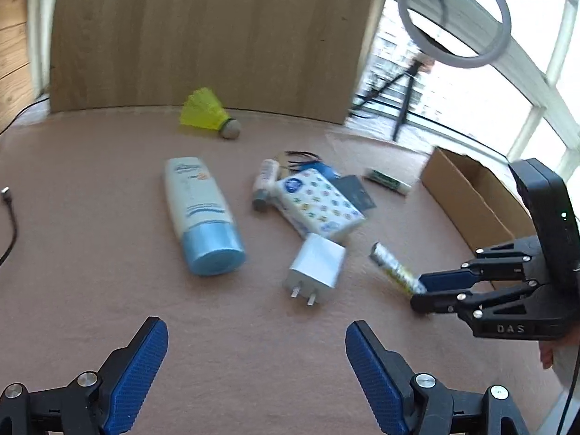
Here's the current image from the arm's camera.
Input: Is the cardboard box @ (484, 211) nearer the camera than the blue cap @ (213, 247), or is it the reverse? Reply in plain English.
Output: That's the blue cap.
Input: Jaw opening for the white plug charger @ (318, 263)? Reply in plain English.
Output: Looks like 3.5 cm.
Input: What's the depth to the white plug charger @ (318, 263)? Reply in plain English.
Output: 21.0 cm from the camera.
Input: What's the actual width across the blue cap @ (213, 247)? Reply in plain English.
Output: About 4.2 cm.
